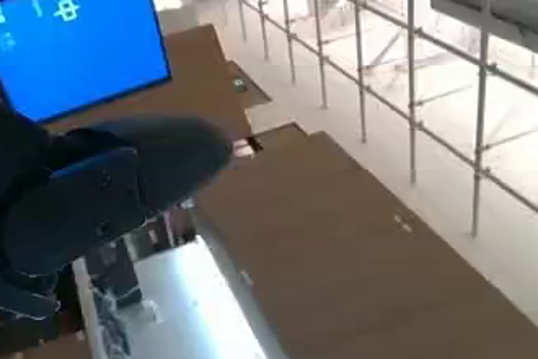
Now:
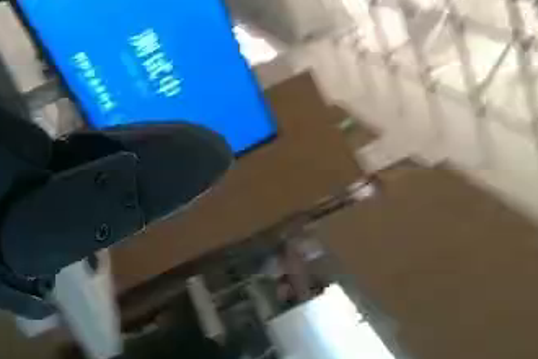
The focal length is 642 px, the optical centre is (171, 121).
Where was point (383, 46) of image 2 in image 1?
[286, 13]
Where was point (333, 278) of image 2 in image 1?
[199, 228]
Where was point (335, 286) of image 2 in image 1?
[199, 236]
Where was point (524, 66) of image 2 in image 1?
[410, 53]
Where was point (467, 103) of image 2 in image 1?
[354, 80]
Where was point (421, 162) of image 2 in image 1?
[302, 130]
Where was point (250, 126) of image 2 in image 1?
[144, 65]
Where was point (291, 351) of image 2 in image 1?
[152, 293]
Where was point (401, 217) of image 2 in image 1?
[276, 180]
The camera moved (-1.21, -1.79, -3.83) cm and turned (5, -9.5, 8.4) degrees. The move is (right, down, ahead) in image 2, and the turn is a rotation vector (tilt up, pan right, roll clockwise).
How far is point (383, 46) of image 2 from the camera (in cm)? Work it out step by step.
Same point in image 1: (286, 13)
Lens distortion: small
Corrected for the turn = (286, 13) rotated by (-5, 9.5, -8.4) degrees = (384, 42)
Shift in y = 42 - 46 = -4 px, too small to triangulate
Depth ≈ 481.6 cm
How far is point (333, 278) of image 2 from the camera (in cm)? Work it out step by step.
Same point in image 1: (199, 228)
Lens distortion: small
Corrected for the turn = (199, 228) rotated by (-5, 9.5, -8.4) degrees = (329, 276)
Shift in x = 329 - 333 = -4 px, too small to triangulate
Depth ≈ 327.7 cm
